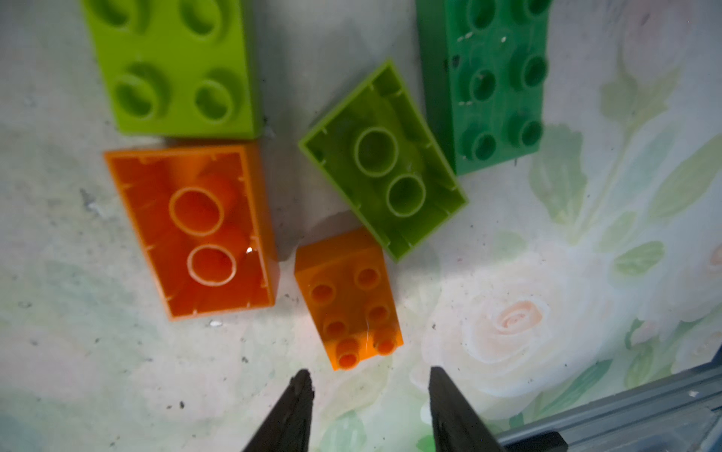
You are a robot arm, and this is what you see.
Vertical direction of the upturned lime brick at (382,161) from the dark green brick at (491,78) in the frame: down
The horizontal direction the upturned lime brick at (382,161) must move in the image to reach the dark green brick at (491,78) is right.
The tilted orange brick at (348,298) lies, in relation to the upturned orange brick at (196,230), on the right side of it in the image.
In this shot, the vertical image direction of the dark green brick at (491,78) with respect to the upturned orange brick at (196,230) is up.
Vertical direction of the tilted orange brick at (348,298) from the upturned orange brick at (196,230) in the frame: down
